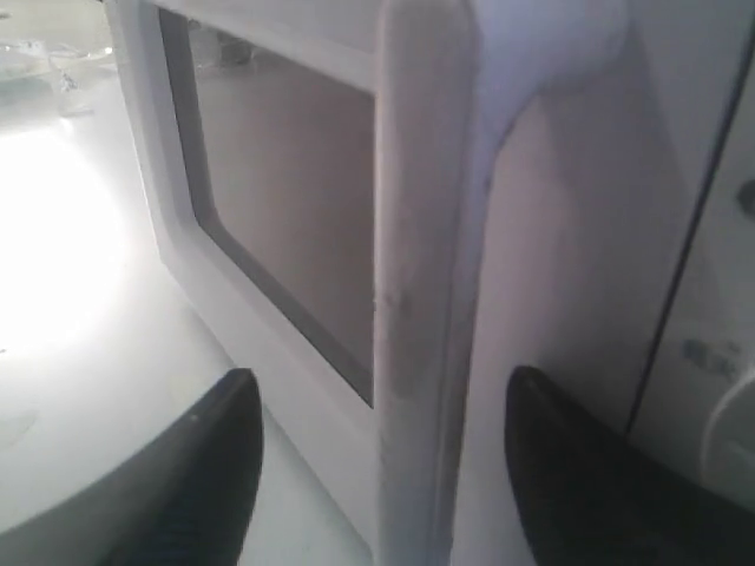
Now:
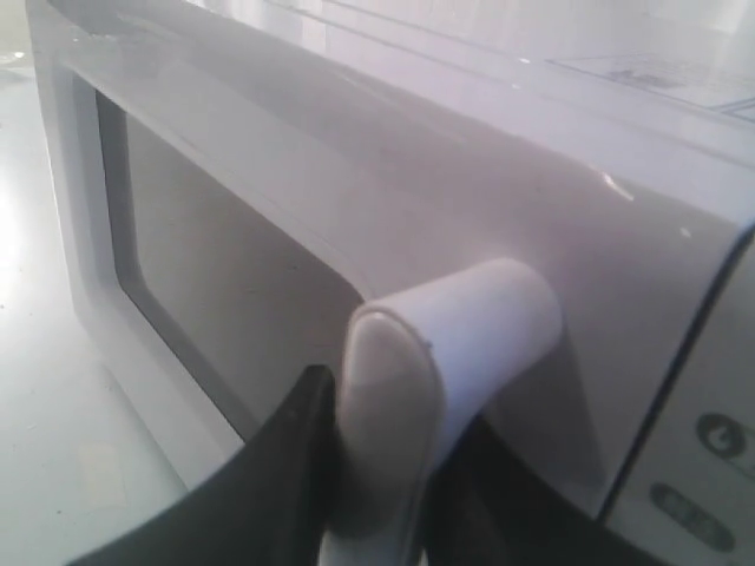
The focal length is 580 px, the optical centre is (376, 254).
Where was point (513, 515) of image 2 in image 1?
on the gripper
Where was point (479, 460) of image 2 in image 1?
on the gripper
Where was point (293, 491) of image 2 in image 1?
on the gripper
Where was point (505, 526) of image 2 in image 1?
on the gripper
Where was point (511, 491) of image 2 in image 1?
on the gripper
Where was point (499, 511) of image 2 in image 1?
on the gripper
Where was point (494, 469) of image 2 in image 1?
on the gripper
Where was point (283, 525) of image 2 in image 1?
on the gripper
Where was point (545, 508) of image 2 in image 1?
on the gripper
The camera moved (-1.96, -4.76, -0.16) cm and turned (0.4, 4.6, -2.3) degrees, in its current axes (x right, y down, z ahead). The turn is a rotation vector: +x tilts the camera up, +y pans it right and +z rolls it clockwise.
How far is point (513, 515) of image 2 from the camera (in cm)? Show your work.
In image 1: it moves with the camera, so can't triangulate
Depth by eye ~ 6.7 cm
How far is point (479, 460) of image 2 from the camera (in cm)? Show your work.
In image 1: it moves with the camera, so can't triangulate
Depth by eye ~ 8.2 cm
